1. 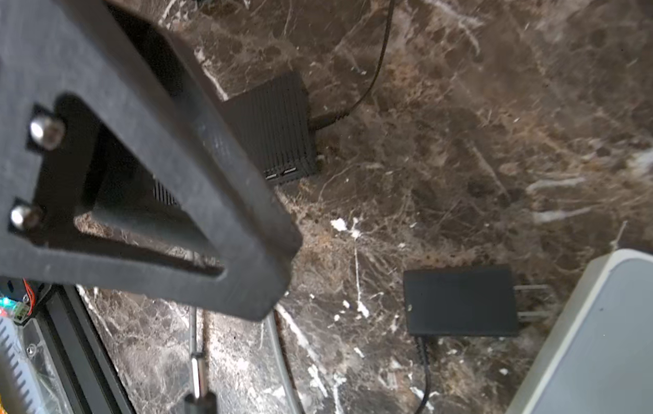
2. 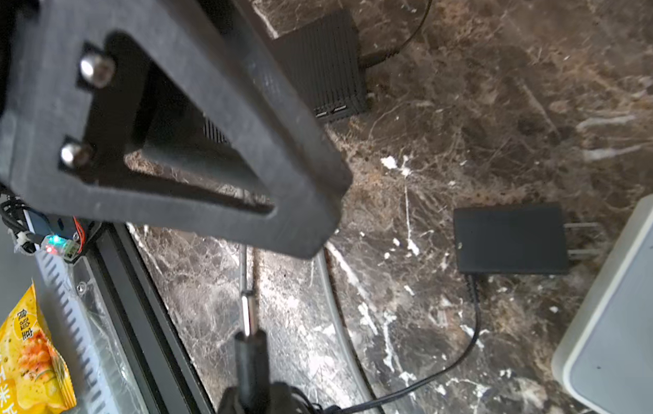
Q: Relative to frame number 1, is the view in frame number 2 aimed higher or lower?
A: lower
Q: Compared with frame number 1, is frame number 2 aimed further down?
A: yes
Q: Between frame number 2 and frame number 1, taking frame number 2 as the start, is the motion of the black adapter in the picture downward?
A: yes
